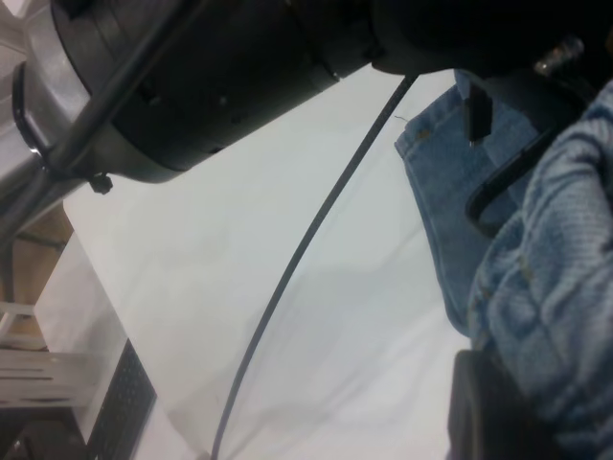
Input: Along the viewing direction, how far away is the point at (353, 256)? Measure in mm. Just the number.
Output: 437
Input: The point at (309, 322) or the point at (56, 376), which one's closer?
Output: point at (309, 322)
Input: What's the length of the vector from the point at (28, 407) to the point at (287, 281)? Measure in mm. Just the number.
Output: 1047
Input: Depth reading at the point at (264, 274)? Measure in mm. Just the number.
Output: 498
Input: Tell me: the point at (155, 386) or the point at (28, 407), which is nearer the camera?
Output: point at (155, 386)
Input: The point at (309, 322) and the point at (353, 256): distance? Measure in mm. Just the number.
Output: 64
